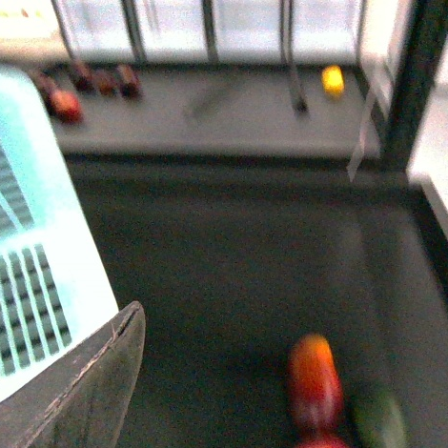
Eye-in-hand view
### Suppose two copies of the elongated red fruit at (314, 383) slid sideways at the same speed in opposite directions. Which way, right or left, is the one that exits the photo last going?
left

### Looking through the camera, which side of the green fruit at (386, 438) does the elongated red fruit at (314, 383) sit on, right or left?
left

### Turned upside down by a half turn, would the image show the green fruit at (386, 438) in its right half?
no

